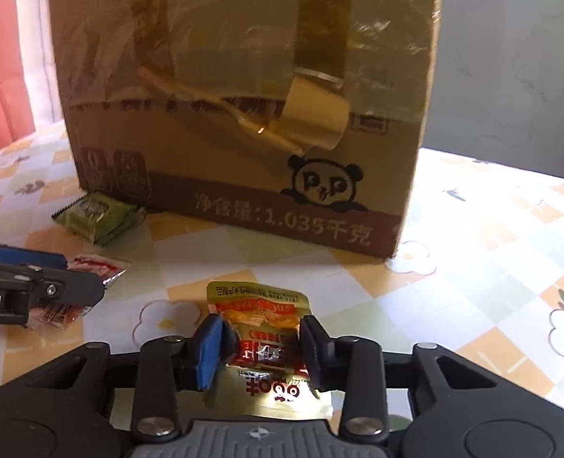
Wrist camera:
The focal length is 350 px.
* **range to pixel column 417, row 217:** 280 millimeters.
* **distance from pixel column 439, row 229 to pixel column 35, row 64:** 706 millimeters.
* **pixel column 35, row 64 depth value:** 500 millimeters.
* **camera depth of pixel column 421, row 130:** 180 millimeters.
